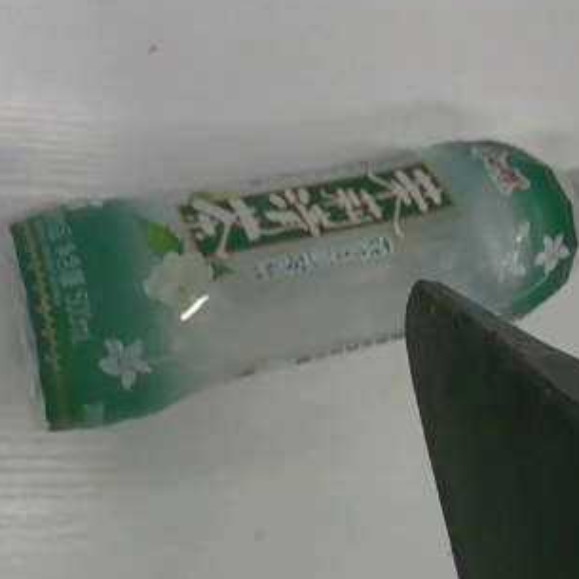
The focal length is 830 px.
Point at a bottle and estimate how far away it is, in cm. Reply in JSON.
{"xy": [196, 287], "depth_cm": 22.0}
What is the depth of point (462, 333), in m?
0.116
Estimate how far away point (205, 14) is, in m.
0.286
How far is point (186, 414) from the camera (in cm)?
28.7
